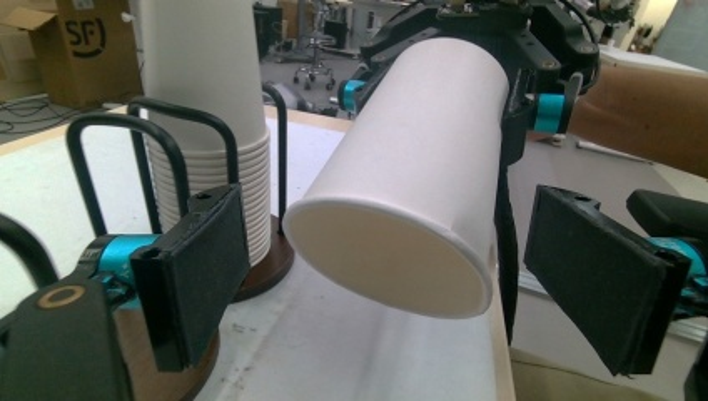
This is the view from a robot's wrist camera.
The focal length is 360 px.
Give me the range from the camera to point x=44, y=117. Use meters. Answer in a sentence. From the viewpoint of this photo, point x=44, y=117 is 2.102 m away.
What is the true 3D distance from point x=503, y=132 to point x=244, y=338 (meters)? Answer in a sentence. A straight line from point x=503, y=132 to point x=244, y=338 would be 0.190 m long.
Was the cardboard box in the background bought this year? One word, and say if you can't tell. Unknown
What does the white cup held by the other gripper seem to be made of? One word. Paper
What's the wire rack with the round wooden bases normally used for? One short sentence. It keeps stacks of disposable cups upright and tidy.
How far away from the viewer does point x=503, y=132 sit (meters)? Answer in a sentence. Point x=503, y=132 lies at roughly 0.135 m from the camera.
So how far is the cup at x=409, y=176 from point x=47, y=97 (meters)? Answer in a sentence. The Euclidean distance from the cup at x=409, y=176 to point x=47, y=97 measures 3.125 m.
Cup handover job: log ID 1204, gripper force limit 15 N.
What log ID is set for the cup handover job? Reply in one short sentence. The log ID is 1204.
